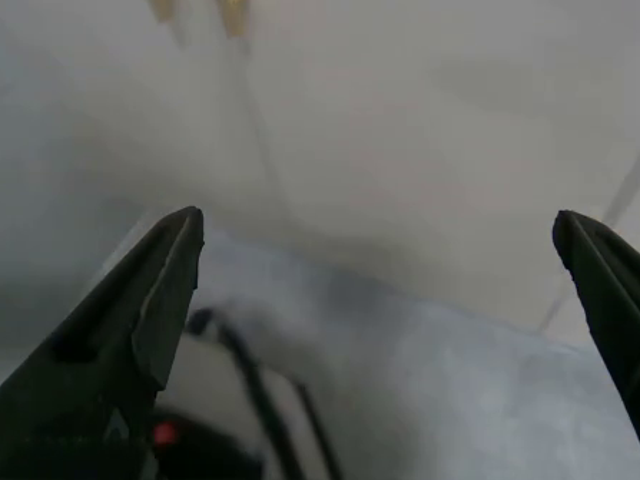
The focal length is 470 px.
Input: is point (444, 188) more distant from the lens than point (626, 72)
A: No
B: Yes
Output: B
Input: What depth would a depth sensor at the camera report for point (584, 139)?
A: 13.4 inches
B: 6.6 inches
C: 3.2 inches
Output: A
Input: Next, the distance between point (614, 409) and point (584, 139).
A: 45.7 inches
B: 21.9 inches
Output: B
Input: Distance from camera to point (328, 139): does it exceed 30 inches?
A: Yes
B: No
Output: B
Input: how far is point (444, 188) from point (626, 72) in real life
A: 5.2 inches
B: 17.4 inches
C: 7.8 inches
D: 11.7 inches
Output: C
Input: camera to point (116, 229) distance pls
A: 21.8 inches
B: 40.0 inches
Output: B
Input: Which object has the greater depth, point (614, 409) or point (549, 257)?
A: point (549, 257)
B: point (614, 409)
Output: B
